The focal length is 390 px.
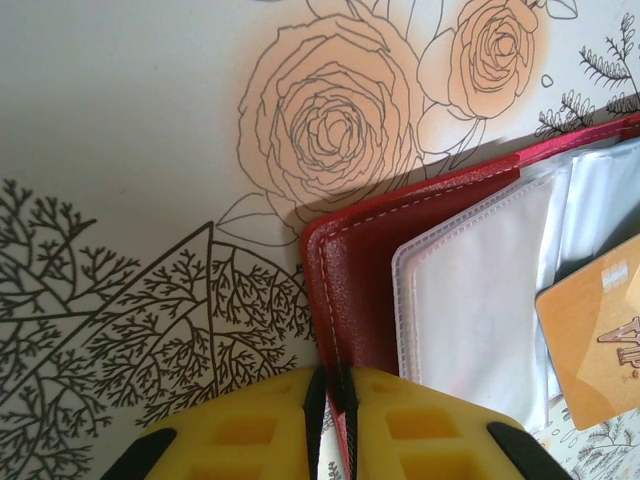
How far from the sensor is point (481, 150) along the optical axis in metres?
0.093

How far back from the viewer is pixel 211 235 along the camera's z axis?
68mm

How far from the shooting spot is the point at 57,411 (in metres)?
0.066

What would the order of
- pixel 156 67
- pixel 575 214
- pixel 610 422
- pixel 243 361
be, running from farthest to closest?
pixel 610 422
pixel 575 214
pixel 243 361
pixel 156 67

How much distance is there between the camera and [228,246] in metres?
0.071

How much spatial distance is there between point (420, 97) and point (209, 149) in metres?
0.044

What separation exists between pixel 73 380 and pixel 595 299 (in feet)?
0.460

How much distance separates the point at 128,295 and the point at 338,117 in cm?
4.8

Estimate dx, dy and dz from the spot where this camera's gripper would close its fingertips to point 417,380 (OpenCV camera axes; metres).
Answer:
(0.022, 0.001, 0.004)

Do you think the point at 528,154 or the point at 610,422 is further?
the point at 610,422

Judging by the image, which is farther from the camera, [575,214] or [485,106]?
[575,214]

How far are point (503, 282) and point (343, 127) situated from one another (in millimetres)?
63

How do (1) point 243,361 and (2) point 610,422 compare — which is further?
(2) point 610,422

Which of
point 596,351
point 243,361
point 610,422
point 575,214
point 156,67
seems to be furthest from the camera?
point 610,422

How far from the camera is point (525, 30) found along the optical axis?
86mm

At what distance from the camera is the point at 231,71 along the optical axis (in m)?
0.061

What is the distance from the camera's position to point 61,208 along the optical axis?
56 millimetres

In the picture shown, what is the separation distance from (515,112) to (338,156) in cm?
5.0

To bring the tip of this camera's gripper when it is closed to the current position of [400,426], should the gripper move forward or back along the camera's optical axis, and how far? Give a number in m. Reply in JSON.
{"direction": "back", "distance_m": 0.026}

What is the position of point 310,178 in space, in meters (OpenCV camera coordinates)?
(-0.002, -0.012, 0.074)

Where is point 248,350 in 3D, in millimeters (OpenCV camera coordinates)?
(-15, 23, 80)

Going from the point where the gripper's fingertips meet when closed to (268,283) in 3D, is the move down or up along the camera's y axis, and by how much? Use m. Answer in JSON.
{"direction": "up", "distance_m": 0.026}

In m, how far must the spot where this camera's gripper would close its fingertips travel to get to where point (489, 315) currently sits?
0.047

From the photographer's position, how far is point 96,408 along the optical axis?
2.72 inches

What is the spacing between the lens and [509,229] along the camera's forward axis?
0.098 m

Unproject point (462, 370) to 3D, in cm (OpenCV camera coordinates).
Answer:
(3.8, 3.6, 10.7)

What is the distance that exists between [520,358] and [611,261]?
4.0 cm
